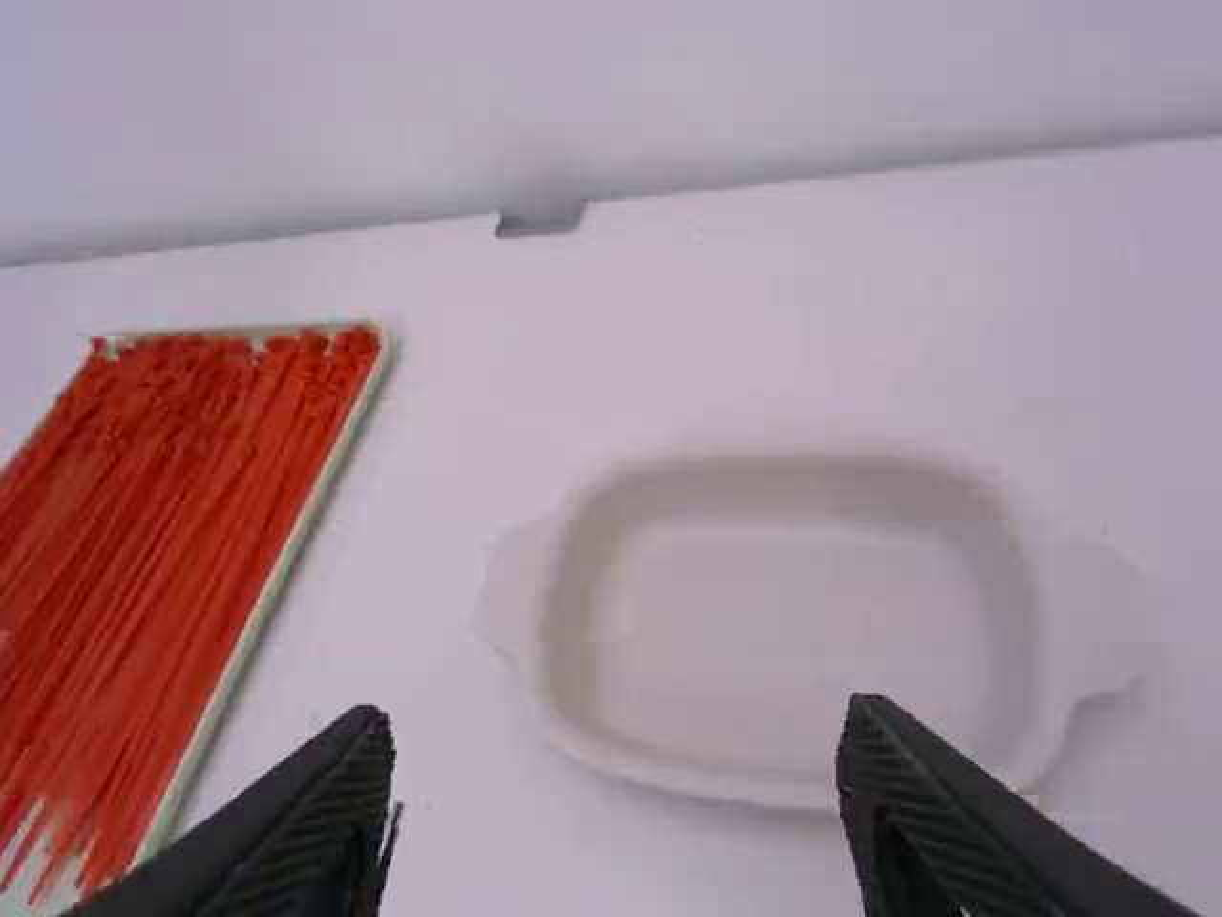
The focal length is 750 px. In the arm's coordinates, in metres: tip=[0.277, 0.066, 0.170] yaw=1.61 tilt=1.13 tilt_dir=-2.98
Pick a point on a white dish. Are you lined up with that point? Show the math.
White dish: pixel (802, 621)
Spot straight below the gripper: below the picture
Error right in the picture ≈ 0.027 m
Error up in the picture ≈ 0.112 m
Picture right, in the arm's axes = (cos(yaw), sin(yaw)) = (cos(1.61), sin(1.61)) = (-0.039, 0.999)
Picture up, in the arm's axes = (-sin(yaw), cos(yaw)) = (-0.999, -0.039)
Move = error right · picture right + error up · picture up = 0.027 · (-0.039, 0.999) + 0.112 · (-0.999, -0.039) = (-0.113, 0.023) m
Goal = tip + move = (0.277, 0.066) + (-0.113, 0.023) = (0.164, 0.089) m
Length of the move = √((-0.113)² + 0.023²) = 0.115 m
Lined up (within 0.02 m)? 0.115 ≥ 0.02, so no
